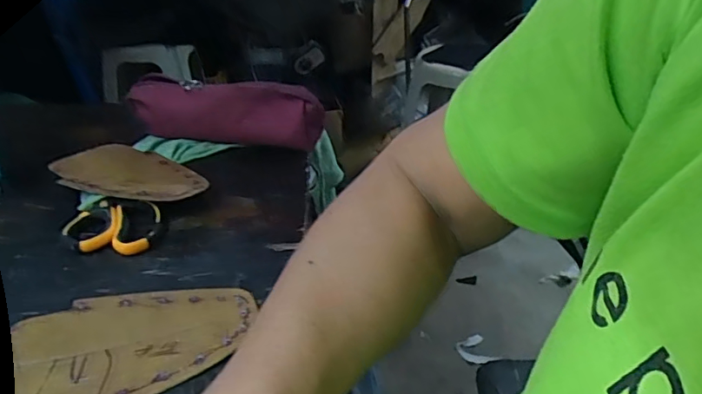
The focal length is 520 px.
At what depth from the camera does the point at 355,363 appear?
252 millimetres

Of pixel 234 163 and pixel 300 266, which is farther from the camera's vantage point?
pixel 234 163

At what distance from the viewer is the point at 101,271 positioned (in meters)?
0.42

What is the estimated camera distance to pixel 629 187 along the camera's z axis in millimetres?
188

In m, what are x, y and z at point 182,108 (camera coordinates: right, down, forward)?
(-0.191, -0.100, 0.593)

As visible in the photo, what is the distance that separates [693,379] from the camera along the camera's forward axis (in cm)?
13.4

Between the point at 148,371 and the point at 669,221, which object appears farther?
the point at 148,371

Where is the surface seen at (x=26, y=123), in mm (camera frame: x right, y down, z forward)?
(-396, -90, 636)

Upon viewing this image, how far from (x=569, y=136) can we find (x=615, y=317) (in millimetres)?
79

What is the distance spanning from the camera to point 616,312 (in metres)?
0.17

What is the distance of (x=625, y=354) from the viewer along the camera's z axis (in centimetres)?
15.8

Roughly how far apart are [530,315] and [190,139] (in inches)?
40.92

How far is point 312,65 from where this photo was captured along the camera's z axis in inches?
60.39

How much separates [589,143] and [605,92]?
21mm

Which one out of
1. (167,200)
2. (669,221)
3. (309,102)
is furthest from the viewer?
(309,102)

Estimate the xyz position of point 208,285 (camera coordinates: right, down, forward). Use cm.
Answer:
(-11.1, 6.9, 40.7)

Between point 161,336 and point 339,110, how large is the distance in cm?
175.0

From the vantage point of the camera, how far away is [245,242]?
0.45 m

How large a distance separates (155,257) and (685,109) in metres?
0.39

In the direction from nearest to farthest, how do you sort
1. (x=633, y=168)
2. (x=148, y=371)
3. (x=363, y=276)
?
(x=633, y=168) → (x=363, y=276) → (x=148, y=371)

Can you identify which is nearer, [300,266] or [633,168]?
[633,168]

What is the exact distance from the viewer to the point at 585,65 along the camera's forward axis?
20.2 centimetres

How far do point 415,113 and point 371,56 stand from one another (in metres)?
0.31
